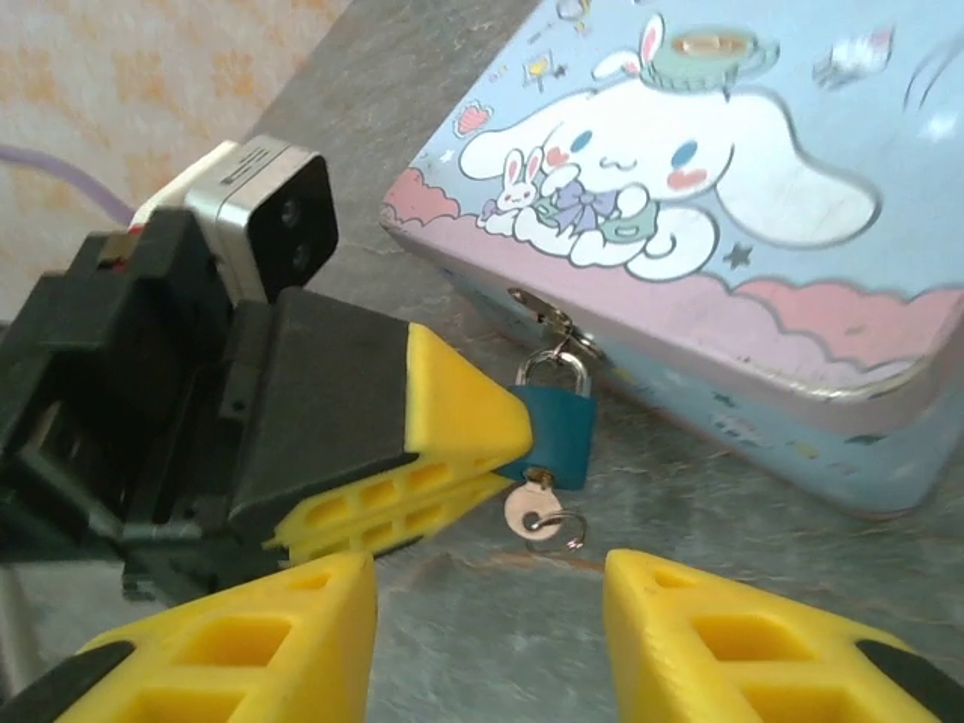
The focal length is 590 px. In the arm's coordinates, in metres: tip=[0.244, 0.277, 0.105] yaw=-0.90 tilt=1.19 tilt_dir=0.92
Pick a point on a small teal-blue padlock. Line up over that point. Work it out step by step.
Small teal-blue padlock: pixel (561, 413)
Where the gripper would land: (549, 607)
Error right in the image ≈ -0.003 m
Error up in the image ≈ 0.053 m
Image right, in the arm's axes = (cos(yaw), sin(yaw)) = (cos(-0.90), sin(-0.90)) = (0.622, -0.783)
Image up, in the arm's axes = (-sin(yaw), cos(yaw)) = (0.783, 0.622)
Move = error right · image right + error up · image up = -0.003 · (0.622, -0.783) + 0.053 · (0.783, 0.622) = (0.040, 0.035) m
New position = tip + move = (0.244, 0.277) + (0.040, 0.035) = (0.284, 0.312) m
Length of the move = √(0.040² + 0.035²) = 0.053 m
Lined up before the move (within 0.02 m)? 0.053 ≥ 0.02, so no
